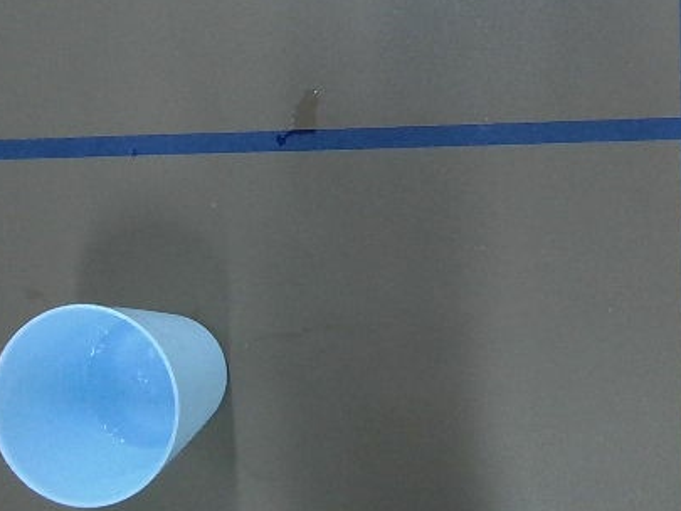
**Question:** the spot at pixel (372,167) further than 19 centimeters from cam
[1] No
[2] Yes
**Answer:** 2

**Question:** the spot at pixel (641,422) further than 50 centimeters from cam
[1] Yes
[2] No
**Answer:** 2

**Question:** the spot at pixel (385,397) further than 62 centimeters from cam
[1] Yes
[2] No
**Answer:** 2

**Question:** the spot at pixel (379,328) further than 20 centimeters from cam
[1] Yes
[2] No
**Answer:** 1

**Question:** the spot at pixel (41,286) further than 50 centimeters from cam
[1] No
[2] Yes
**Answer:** 1

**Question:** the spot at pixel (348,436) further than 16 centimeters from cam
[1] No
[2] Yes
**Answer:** 2

